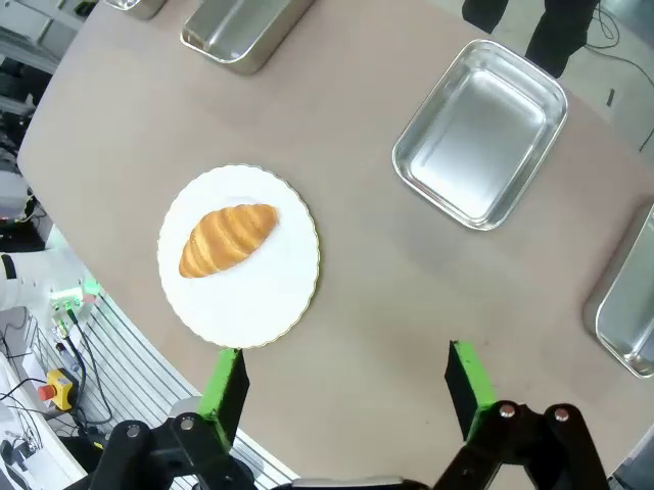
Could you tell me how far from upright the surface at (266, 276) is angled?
Approximately 84°
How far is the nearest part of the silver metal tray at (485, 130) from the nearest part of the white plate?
Approximately 0.106m
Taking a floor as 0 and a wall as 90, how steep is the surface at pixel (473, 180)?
Approximately 3°
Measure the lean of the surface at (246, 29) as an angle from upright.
Approximately 85°
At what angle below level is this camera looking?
Approximately 77°
